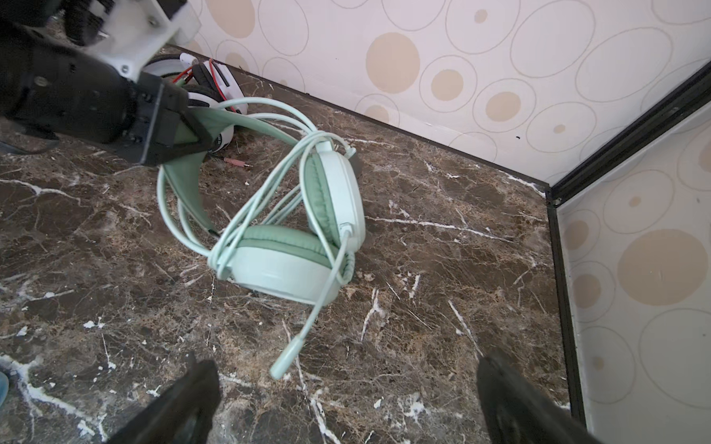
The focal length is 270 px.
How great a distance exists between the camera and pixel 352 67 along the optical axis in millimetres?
529

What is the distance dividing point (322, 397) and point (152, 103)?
32.2cm

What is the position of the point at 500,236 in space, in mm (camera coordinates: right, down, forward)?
(255, 23, 475)

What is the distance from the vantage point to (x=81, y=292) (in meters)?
0.319

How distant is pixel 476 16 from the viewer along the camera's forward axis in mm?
412

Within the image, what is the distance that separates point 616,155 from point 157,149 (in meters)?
0.679

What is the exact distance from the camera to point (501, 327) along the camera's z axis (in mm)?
394

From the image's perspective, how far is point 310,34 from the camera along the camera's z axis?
504mm

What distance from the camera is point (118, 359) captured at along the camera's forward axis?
29.5cm

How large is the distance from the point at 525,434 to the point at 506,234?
1.516 feet

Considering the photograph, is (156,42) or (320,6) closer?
(156,42)

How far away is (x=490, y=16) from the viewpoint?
0.406 metres

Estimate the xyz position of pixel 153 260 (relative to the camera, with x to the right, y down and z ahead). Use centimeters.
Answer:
(-27.1, 4.8, 35.1)

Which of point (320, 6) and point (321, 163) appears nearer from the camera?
point (321, 163)

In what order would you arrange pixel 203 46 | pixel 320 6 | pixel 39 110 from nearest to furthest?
pixel 39 110, pixel 320 6, pixel 203 46

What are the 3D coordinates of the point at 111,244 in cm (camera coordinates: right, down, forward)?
(-32.8, 2.8, 35.1)

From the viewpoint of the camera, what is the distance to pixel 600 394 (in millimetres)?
401

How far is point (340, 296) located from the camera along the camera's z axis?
1.226ft

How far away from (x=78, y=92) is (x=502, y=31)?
0.520 m

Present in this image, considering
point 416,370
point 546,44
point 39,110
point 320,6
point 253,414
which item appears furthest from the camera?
point 320,6

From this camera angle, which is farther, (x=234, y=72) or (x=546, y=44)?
(x=234, y=72)

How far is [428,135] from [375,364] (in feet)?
1.468

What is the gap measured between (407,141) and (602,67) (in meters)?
0.312
